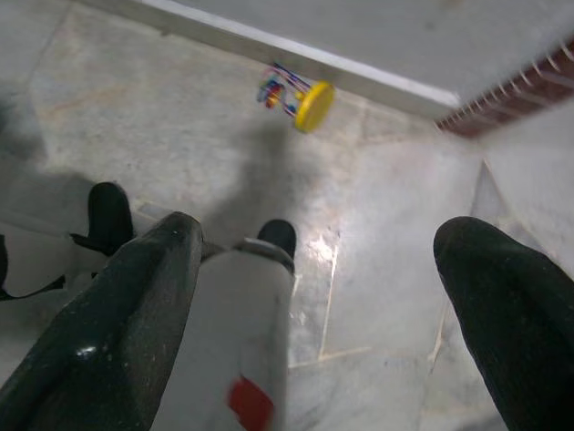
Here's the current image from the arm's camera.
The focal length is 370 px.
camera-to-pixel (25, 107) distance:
25.5 inches
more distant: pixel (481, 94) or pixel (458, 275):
pixel (481, 94)
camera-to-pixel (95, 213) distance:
24.3 inches
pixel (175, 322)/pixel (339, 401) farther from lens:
pixel (339, 401)
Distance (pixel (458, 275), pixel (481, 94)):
19.0 inches
